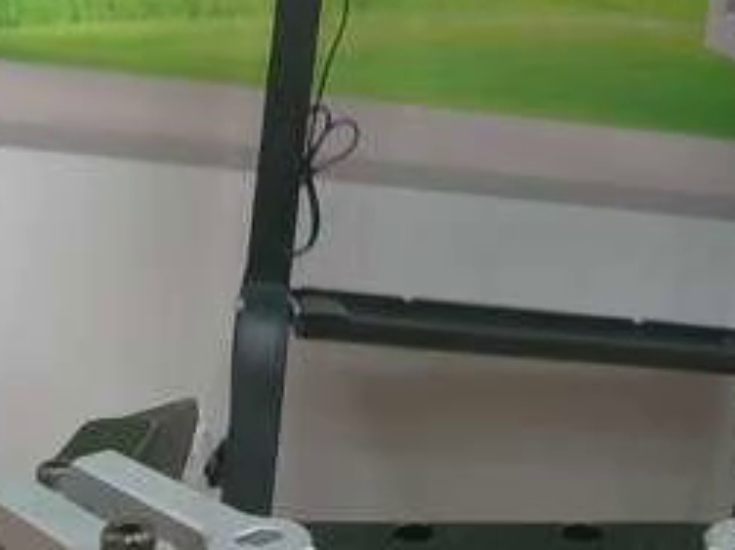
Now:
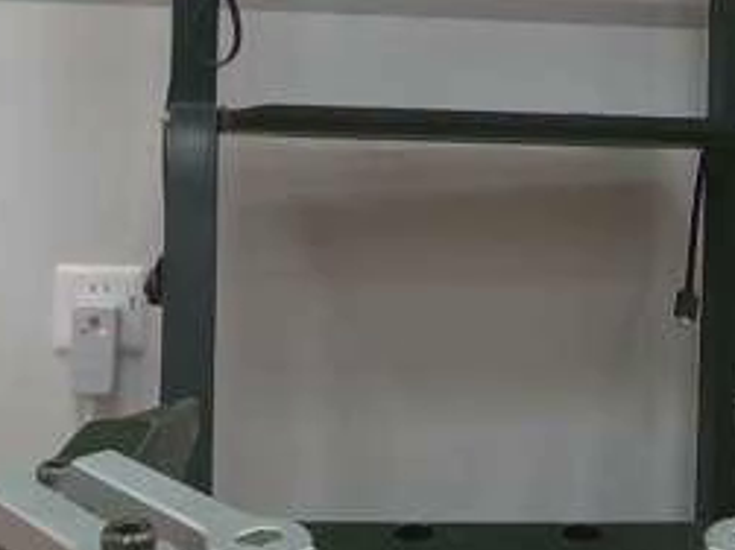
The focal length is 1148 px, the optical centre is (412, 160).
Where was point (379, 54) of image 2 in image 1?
[454, 230]
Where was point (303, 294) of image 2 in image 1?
[360, 462]
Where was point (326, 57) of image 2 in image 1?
[402, 229]
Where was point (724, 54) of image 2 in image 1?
out of view
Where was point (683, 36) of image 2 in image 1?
out of view
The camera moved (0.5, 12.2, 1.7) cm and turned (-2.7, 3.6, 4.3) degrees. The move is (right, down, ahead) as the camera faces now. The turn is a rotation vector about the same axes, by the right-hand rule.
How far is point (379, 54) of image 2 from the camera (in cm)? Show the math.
Match in image 1: (454, 230)
Lens distortion: small
With the camera's turn undone = (454, 230) rotated by (2.7, -3.6, -4.3) degrees = (385, 175)
Shift in y = 175 - 54 = 121 px
Pixels from centre = 175 - 160 = 15 px
Depth = (focal length * move down - pixels from centre * move ahead) / shift = (1148 * 12.2 - 15 * 1.7) / 121 = (14005.6 - 25.5) / 121 = 13980.1 / 121 = 115.5 cm
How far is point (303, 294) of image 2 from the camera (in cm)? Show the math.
Match in image 1: (360, 462)
Lens distortion: small
With the camera's turn undone = (360, 462) rotated by (2.7, -3.6, -4.3) degrees = (309, 412)
Shift in y = 412 - 294 = 118 px
Pixels from centre = 412 - 160 = 252 px
Depth = (focal length * move down - pixels from centre * move ahead) / shift = (1148 * 12.2 - 252 * 1.7) / 118 = (14005.6 - 428.4) / 118 = 13577.2 / 118 = 115.1 cm
